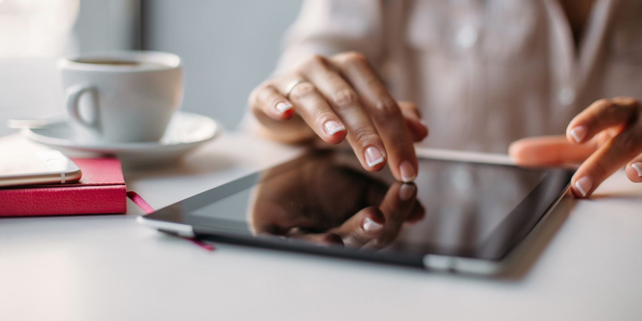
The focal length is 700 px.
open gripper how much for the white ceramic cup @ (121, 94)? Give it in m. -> about 0.091 m
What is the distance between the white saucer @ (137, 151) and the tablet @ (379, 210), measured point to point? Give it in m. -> about 0.204 m
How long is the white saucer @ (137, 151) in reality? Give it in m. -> about 0.157 m
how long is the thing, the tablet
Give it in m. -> about 0.253 m
